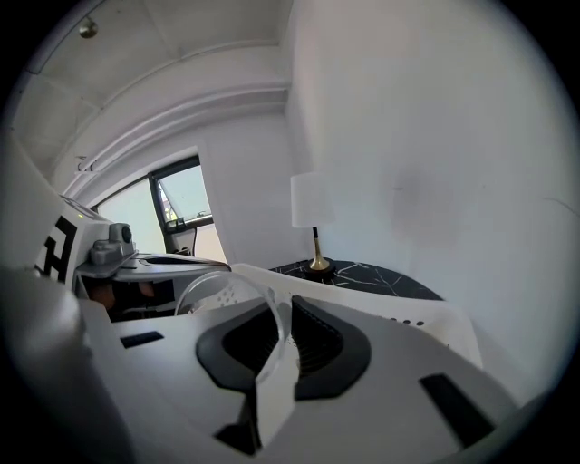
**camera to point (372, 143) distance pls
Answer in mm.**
The depth is 412 mm.

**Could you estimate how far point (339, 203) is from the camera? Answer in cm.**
Approximately 76 cm.

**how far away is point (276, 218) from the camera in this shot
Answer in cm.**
Its depth is about 163 cm.

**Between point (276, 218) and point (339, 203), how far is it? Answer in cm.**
About 98 cm.

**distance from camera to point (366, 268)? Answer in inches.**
Estimated at 19 in.

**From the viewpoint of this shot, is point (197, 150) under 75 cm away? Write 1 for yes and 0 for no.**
0

